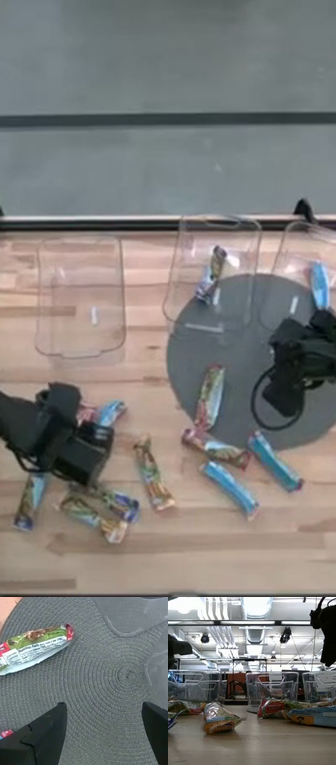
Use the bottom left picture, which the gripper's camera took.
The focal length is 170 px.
Q: is the gripper right of the red-and-green bar at column 26, row 647
Return a boolean.
A: true
Q: With 20 cm more along my pointing direction, would I still be short of the red-and-green bar at column 26, row 647? Return a boolean.
A: false
